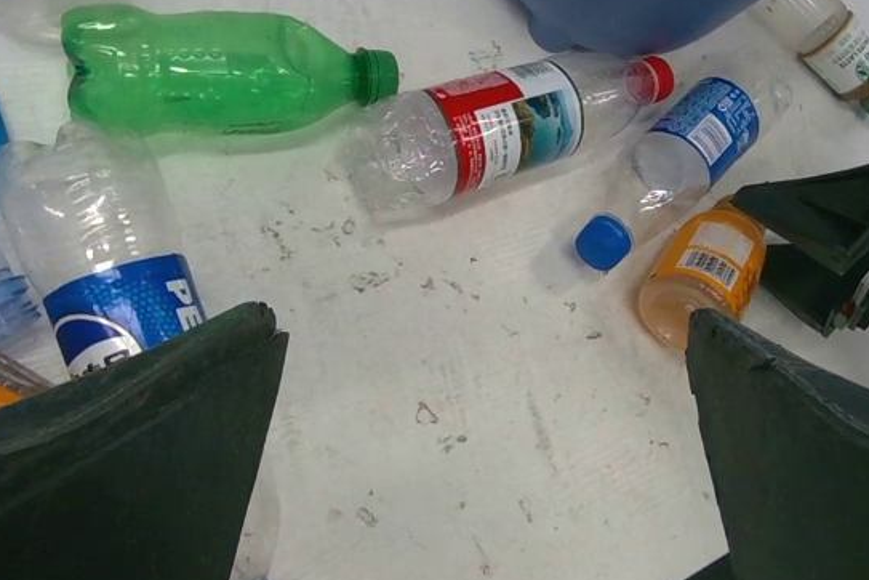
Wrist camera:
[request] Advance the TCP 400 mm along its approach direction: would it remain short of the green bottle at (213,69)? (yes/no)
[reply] No
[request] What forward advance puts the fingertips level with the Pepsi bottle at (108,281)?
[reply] Roughly 80 mm
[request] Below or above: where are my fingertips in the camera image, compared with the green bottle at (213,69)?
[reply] Below
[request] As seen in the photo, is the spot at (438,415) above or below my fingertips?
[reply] Below
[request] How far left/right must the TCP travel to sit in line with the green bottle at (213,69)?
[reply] Left: 134 mm
